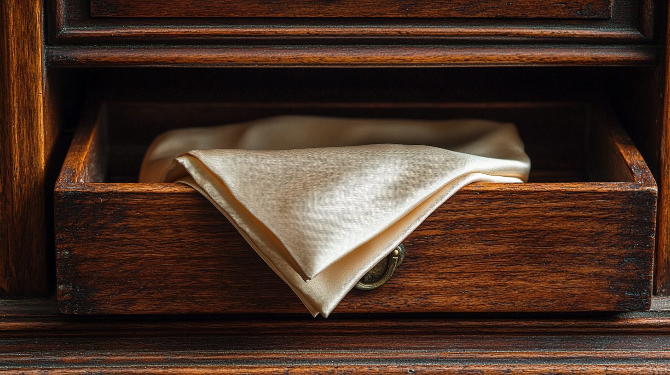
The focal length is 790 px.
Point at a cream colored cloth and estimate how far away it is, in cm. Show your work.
Pixel: (332, 185)
Endpoints: (139, 180), (528, 172)
Apparent size = sqrt((528 - 139)**2 + (180 - 172)**2) = 389 px
Physical size ~ 27.0 cm
Depth = focal length * physical size / apparent size = 790 * 27.0 / 389 = 54.8 cm
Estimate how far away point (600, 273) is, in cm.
55.1
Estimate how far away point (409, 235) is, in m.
0.545
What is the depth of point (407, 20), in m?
0.585
